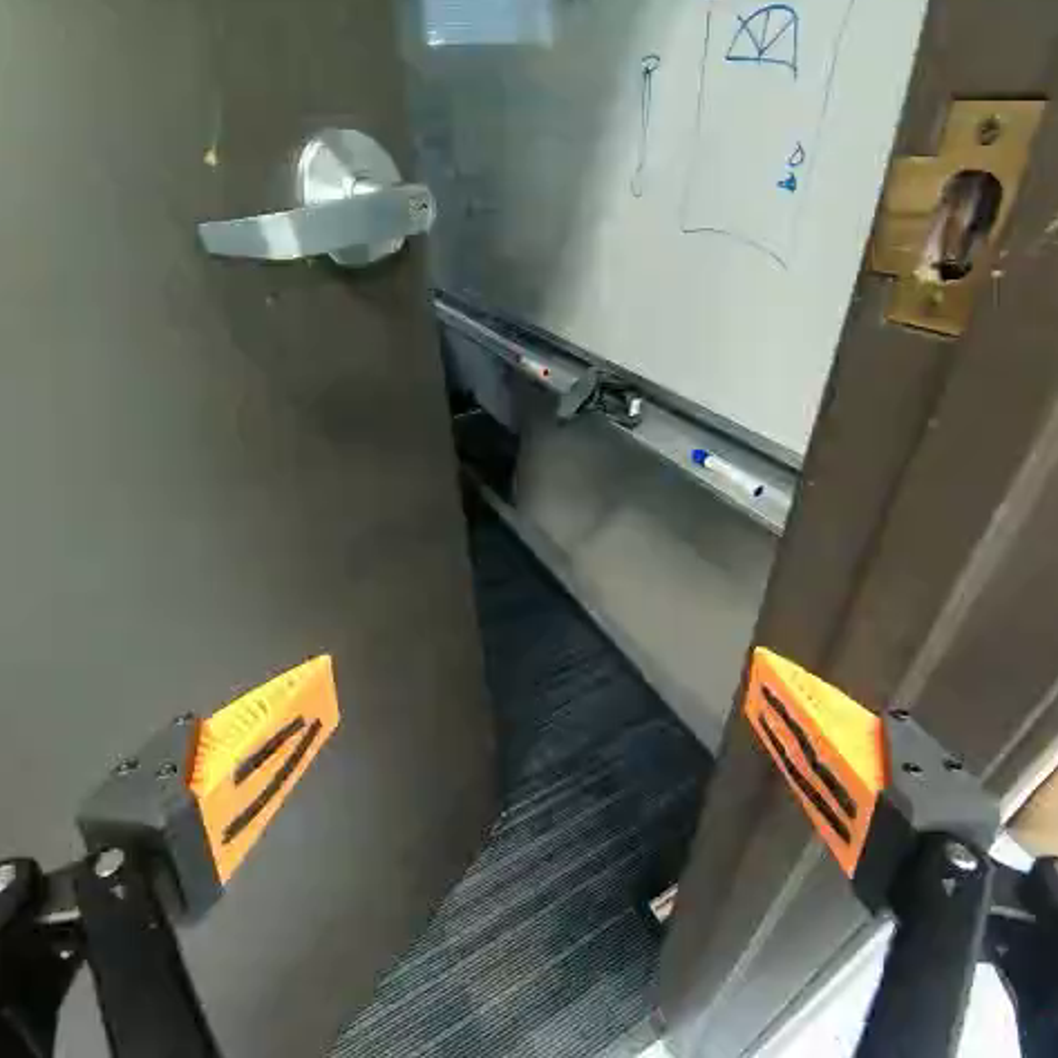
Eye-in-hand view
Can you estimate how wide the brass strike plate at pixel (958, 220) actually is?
Approximately 44 millimeters.
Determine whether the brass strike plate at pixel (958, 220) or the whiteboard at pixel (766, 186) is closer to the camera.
The brass strike plate.
